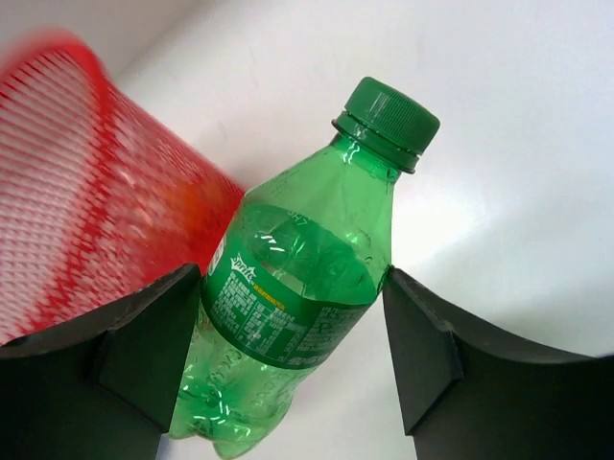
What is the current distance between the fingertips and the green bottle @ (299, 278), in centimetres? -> 3.0
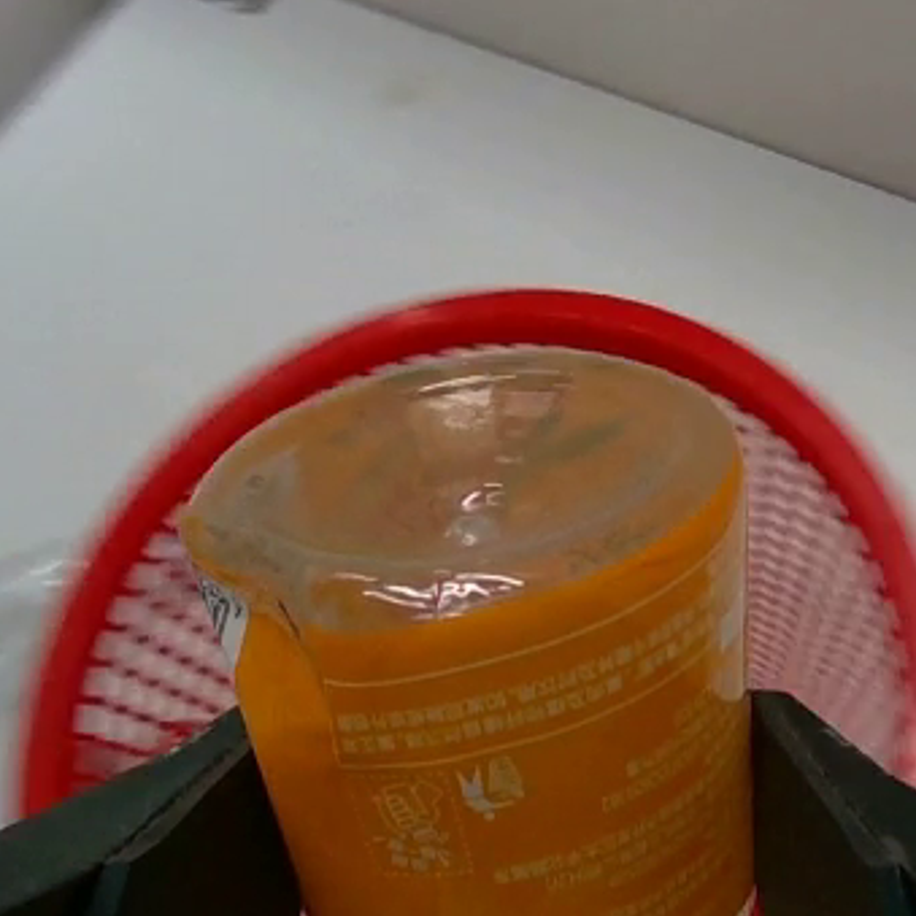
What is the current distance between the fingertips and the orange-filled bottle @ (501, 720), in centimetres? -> 5.0
